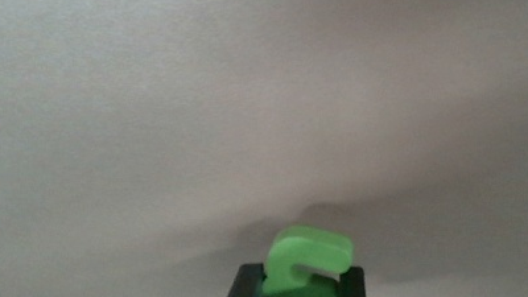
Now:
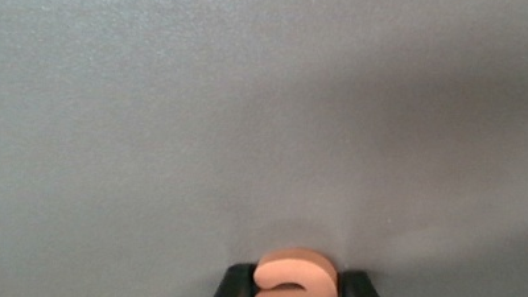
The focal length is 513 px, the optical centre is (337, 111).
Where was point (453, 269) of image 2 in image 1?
out of view
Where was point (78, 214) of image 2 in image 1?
out of view
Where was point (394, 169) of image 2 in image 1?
out of view
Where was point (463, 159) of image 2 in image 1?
out of view
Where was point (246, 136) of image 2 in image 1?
[474, 290]
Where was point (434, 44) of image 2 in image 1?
out of view
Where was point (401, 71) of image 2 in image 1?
out of view
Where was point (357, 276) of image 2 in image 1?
on the gripper
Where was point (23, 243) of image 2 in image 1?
out of view
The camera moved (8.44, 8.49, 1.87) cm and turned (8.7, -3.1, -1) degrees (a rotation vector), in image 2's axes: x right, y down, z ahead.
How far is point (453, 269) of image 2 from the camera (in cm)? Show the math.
Match in image 1: out of view, so can't triangulate
Estimated depth: about 15.2 cm
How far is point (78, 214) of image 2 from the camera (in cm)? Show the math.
Match in image 1: out of view, so can't triangulate
Estimated depth: about 15.8 cm
